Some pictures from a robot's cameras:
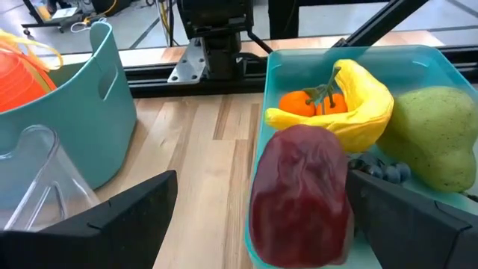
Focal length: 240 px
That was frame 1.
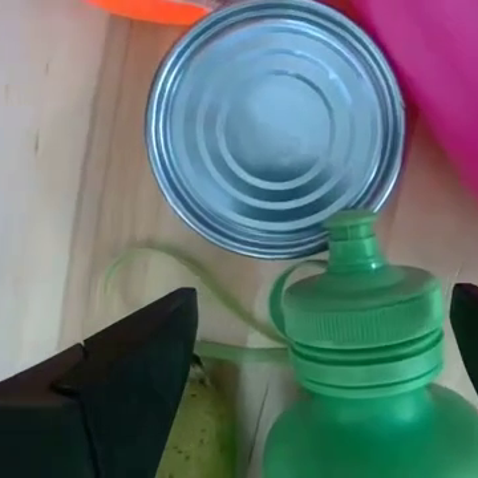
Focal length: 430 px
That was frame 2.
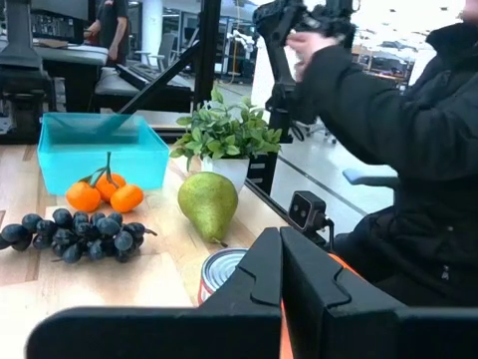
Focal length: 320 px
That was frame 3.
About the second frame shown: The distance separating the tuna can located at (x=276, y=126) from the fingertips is 0.063 m.
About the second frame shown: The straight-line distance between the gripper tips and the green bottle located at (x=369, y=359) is 0.016 m.
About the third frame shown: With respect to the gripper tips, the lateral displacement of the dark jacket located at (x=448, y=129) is 0.253 m right.
